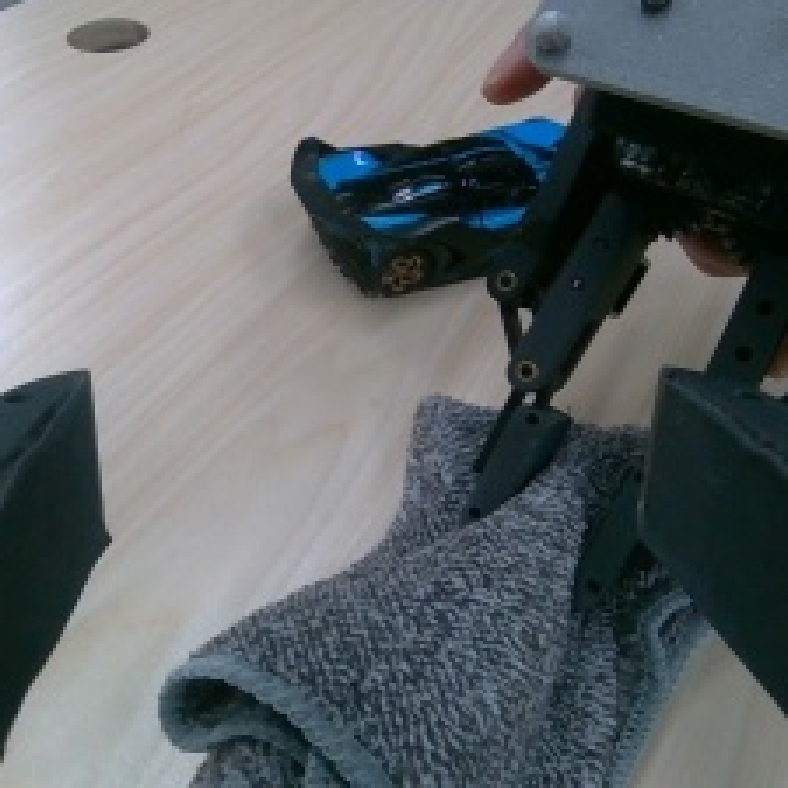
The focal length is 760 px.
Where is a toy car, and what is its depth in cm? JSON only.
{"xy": [415, 208], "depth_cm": 28.4}
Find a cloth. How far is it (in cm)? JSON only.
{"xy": [425, 674], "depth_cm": 13.7}
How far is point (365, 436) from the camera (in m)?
0.246
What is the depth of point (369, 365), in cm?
26.7
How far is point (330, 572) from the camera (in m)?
0.213
